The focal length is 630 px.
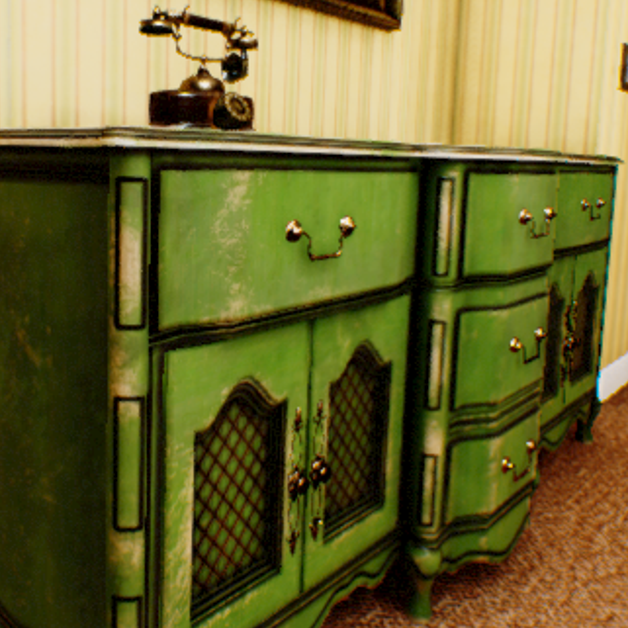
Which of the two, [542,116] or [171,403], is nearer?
[171,403]

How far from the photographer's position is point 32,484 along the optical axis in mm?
1149

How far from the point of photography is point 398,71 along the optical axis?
112 inches

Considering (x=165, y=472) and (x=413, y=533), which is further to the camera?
(x=413, y=533)

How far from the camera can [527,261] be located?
1.78 metres

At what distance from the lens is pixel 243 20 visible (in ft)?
6.67

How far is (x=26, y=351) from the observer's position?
1092 millimetres

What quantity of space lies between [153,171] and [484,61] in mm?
2674

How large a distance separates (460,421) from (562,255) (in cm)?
89

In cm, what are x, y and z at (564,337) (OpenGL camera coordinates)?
(88, -6, -252)

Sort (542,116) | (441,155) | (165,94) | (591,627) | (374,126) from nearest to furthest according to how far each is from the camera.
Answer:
(165,94) → (441,155) → (591,627) → (374,126) → (542,116)

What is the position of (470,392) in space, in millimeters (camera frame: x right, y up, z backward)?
(375, -180, -1729)

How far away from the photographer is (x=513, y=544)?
80.8 inches

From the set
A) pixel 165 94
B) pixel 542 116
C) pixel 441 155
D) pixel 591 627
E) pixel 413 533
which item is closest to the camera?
pixel 165 94

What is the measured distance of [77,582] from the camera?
3.79ft

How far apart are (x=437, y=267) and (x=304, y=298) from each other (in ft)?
1.57

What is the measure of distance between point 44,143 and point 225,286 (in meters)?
0.39

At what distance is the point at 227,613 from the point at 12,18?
1435 millimetres

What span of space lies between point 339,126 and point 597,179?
3.14ft

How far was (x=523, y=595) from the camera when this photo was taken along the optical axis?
196 cm

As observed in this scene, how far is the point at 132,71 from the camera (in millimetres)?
1720

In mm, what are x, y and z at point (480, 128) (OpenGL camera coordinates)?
(805, 945, -3218)

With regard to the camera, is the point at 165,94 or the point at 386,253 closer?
the point at 165,94
